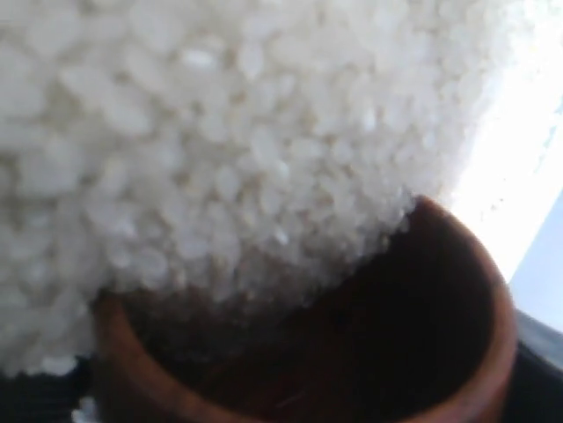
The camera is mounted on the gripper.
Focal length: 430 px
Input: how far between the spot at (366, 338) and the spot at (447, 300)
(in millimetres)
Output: 25
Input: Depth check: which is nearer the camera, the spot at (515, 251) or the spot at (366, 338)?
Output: spot at (366, 338)
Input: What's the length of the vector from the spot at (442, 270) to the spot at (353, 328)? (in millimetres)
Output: 28
